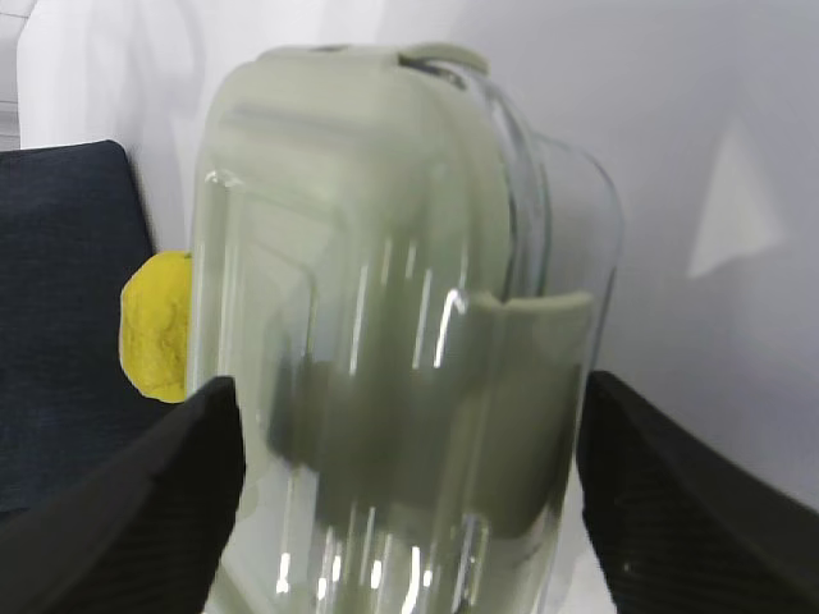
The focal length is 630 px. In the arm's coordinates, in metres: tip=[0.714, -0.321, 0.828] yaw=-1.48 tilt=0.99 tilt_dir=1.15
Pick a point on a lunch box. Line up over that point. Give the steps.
Lunch box: at (385, 321)
Going straight down, the gripper lands at: (406, 415)
Error right in the picture ≈ 0.016 m, after correcting for the viewing angle (in raw pixels, the point is left of the landing spot)
Error up in the picture ≈ 0.020 m
Picture right, in the arm's axes = (cos(yaw), sin(yaw)) = (cos(-1.48), sin(-1.48)) = (0.091, -0.996)
Picture up, in the arm's axes = (-sin(yaw), cos(yaw)) = (0.996, 0.091)
Move = error right × picture right + error up × picture up = 0.016 × (0.091, -0.996) + 0.020 × (0.996, 0.091) = (0.021, -0.014) m
Goal = tip + move = (0.714, -0.321) + (0.021, -0.014) = (0.735, -0.335) m
Length of the move = √(0.021² + (-0.014)²) = 0.025 m
Lined up already (within 0.02 m)? 0.025 ≥ 0.02, so no
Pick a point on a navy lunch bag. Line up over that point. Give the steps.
Navy lunch bag: at (64, 321)
Going straight down, the gripper lands at: (406, 415)
Error right in the picture ≈ -0.254 m
Error up in the picture ≈ 0.006 m
Picture right, in the arm's axes = (cos(yaw), sin(yaw)) = (cos(-1.48), sin(-1.48)) = (0.091, -0.996)
Picture up, in the arm's axes = (-sin(yaw), cos(yaw)) = (0.996, 0.091)
Move = error right × picture right + error up × picture up = -0.254 × (0.091, -0.996) + 0.006 × (0.996, 0.091) = (-0.017, 0.254) m
Goal = tip + move = (0.714, -0.321) + (-0.017, 0.254) = (0.697, -0.067) m
Length of the move = √((-0.017)² + 0.254²) = 0.255 m
Lined up already (within 0.02 m)? 0.255 ≥ 0.02, so no
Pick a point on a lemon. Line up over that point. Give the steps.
Lemon: at (158, 326)
Going straight down, the gripper lands at: (406, 415)
Error right in the picture ≈ -0.177 m
Error up in the picture ≈ 0.007 m
Picture right, in the arm's axes = (cos(yaw), sin(yaw)) = (cos(-1.48), sin(-1.48)) = (0.091, -0.996)
Picture up, in the arm's axes = (-sin(yaw), cos(yaw)) = (0.996, 0.091)
Move = error right × picture right + error up × picture up = -0.177 × (0.091, -0.996) + 0.007 × (0.996, 0.091) = (-0.009, 0.177) m
Goal = tip + move = (0.714, -0.321) + (-0.009, 0.177) = (0.705, -0.144) m
Length of the move = √((-0.009)² + 0.177²) = 0.177 m
Lined up already (within 0.02 m)? 0.177 ≥ 0.02, so no
